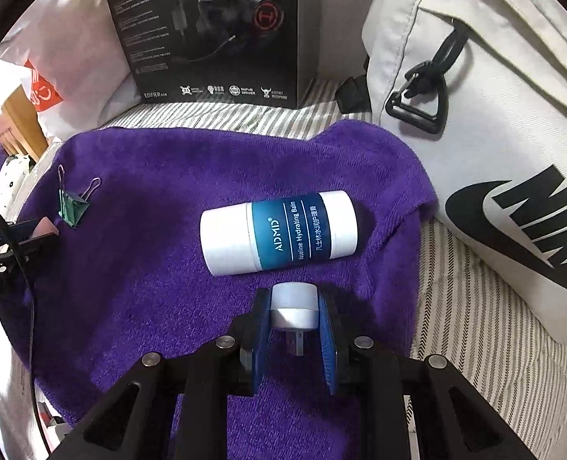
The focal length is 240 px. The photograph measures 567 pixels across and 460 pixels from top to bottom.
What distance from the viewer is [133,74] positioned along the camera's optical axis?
21.2 centimetres

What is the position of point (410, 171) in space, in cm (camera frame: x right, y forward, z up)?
(6.8, 11.6, 3.2)

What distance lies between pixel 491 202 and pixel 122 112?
398 mm

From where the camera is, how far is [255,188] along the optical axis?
0.157 metres

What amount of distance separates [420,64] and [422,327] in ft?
0.475

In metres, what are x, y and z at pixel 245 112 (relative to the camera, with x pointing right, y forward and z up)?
(-0.039, 0.224, 0.119)

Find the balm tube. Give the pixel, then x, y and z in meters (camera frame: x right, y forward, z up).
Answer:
(278,238), at (-0.002, 0.111, -0.004)

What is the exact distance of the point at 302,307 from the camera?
10.4cm

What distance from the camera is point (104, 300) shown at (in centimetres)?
13.0

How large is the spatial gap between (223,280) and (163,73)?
0.792ft

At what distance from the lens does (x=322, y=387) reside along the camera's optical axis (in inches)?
4.05

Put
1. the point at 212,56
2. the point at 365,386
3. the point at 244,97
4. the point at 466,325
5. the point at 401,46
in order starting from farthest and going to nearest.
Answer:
the point at 244,97 → the point at 212,56 → the point at 466,325 → the point at 401,46 → the point at 365,386

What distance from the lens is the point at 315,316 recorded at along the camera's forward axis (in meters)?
0.104

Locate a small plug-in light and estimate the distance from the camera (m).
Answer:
(294, 305), 0.105 m

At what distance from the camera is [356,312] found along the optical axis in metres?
0.119

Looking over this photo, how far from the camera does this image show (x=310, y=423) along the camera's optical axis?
0.307 feet

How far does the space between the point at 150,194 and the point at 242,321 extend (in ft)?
0.441

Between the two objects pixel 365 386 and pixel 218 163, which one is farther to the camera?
pixel 218 163

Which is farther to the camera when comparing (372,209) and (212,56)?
(212,56)
